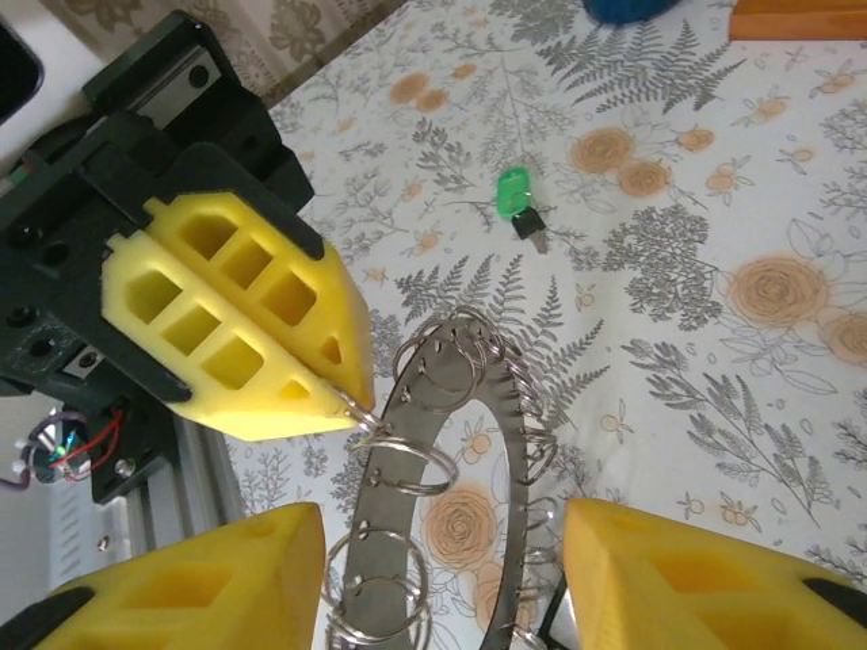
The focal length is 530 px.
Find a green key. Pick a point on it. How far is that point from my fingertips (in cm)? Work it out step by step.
Where the fingertips would meet: at (444, 526), depth ≈ 9.3 cm
Green key: at (512, 186), depth ≈ 35.6 cm
Forward = object depth − fingertip depth = 35.6 − 9.3 = 26.3 cm
Right of the fingertips ≈ 5.0 cm
Down from the fingertips ≈ -12.9 cm
Straight-line distance = √(forward² + right² + down²) = √(26.3² + 5.0² + (-12.9)²) = 29.7 cm
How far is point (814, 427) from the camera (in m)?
0.222
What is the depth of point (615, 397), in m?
0.264
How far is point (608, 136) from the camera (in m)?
0.352
